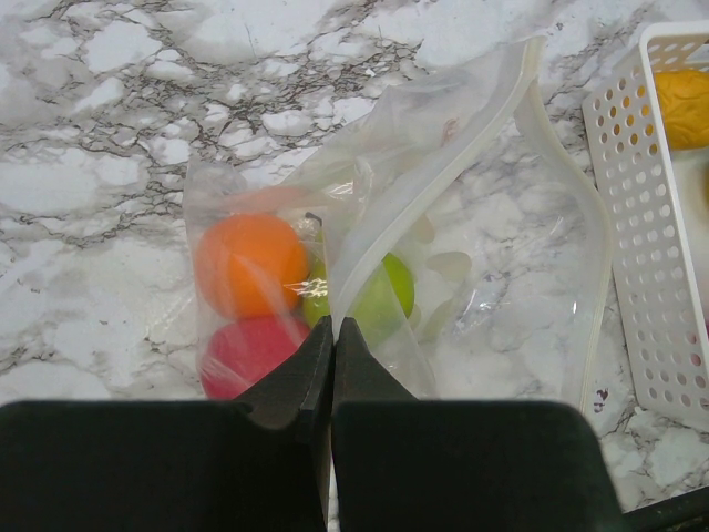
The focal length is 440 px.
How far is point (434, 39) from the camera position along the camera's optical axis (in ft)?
1.237

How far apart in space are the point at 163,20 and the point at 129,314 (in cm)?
23.9

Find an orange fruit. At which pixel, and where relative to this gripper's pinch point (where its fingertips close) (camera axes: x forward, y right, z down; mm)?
[249, 264], offset (111, -58, -23)

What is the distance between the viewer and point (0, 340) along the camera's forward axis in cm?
30.7

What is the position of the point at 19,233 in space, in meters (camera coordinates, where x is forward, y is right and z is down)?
(0.317, -0.250, -0.028)

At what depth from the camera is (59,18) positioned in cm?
34.1

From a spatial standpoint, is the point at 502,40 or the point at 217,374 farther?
the point at 502,40

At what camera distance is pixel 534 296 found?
357mm

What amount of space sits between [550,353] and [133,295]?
0.329m

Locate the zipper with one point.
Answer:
[443, 166]

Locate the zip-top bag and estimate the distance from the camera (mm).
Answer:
(499, 288), 355 mm

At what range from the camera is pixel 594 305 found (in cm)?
36.3

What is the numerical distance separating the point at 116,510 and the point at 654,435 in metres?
0.434

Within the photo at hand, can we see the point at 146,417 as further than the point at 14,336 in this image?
No

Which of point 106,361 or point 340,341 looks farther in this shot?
point 106,361

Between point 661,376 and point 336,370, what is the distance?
0.327 meters

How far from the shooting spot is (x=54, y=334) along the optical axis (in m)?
0.311

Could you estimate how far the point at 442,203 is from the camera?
358mm

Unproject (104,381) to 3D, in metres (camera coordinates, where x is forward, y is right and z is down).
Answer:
(0.311, -0.183, 0.080)

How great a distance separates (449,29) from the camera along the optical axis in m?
0.380
